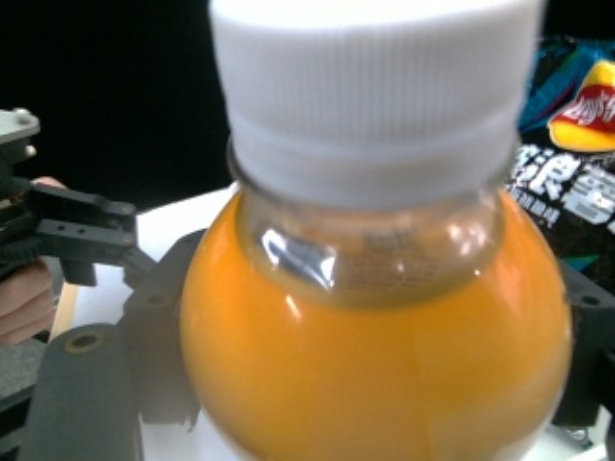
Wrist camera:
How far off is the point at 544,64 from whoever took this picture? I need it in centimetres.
About 24.8 centimetres
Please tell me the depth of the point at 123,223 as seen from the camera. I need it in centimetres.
About 23.1 centimetres
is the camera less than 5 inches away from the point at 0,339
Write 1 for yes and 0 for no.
0
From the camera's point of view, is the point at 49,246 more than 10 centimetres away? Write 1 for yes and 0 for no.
1
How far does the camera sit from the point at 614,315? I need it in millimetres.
About 74 millimetres
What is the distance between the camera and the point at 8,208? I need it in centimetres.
About 21.1 centimetres
